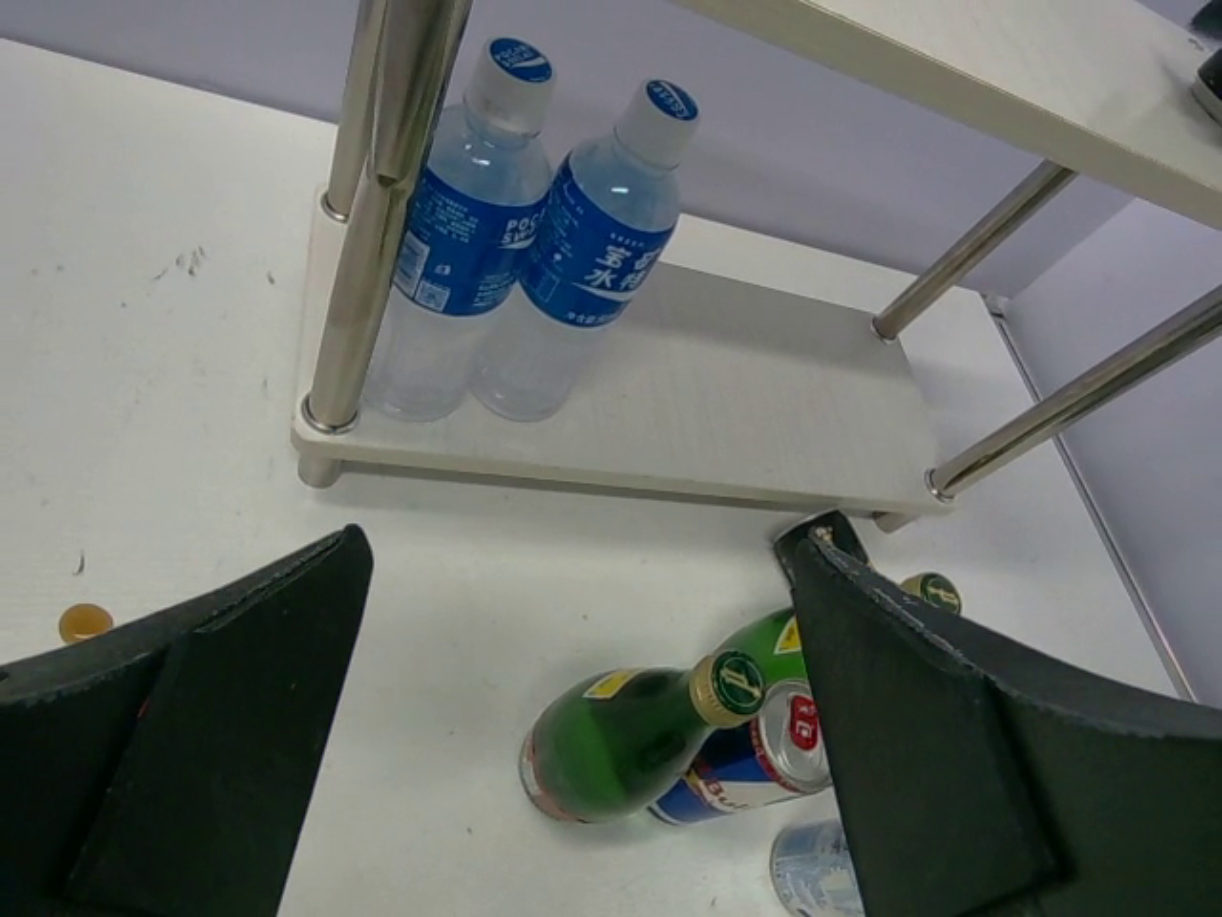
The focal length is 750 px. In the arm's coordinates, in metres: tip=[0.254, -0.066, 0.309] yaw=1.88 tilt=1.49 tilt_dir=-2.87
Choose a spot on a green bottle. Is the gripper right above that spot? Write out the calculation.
Green bottle: at (629, 734)
Spot straight below the gripper: (352, 799)
Gap right in the picture ≈ 0.098 m
Gap up in the picture ≈ 0.017 m
Picture right, in the arm's axes = (cos(yaw), sin(yaw)) = (cos(1.88), sin(1.88)) = (-0.304, 0.953)
Picture up, in the arm's axes = (-sin(yaw), cos(yaw)) = (-0.953, -0.304)
Move = gap right * picture right + gap up * picture up = 0.098 * (-0.304, 0.953) + 0.017 * (-0.953, -0.304) = (-0.046, 0.088) m
Target = tip + move = (0.254, -0.066) + (-0.046, 0.088) = (0.208, 0.022) m
Distance to move = sqrt((-0.046)^2 + 0.088^2) = 0.099 m
Lined up (within 0.02 m)? 0.099 >= 0.02, so no
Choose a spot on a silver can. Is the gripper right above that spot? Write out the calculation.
Silver can: at (774, 746)
Spot straight below the gripper: (352, 799)
Gap right in the picture ≈ 0.166 m
Gap up in the picture ≈ 0.017 m
Picture right, in the arm's axes = (cos(yaw), sin(yaw)) = (cos(1.88), sin(1.88)) = (-0.304, 0.953)
Picture up, in the arm's axes = (-sin(yaw), cos(yaw)) = (-0.953, -0.304)
Move = gap right * picture right + gap up * picture up = 0.166 * (-0.304, 0.953) + 0.017 * (-0.953, -0.304) = (-0.067, 0.153) m
Target = tip + move = (0.254, -0.066) + (-0.067, 0.153) = (0.187, 0.087) m
Distance to move = sqrt((-0.067)^2 + 0.153^2) = 0.167 m
Lined up (within 0.02 m)? 0.167 >= 0.02, so no
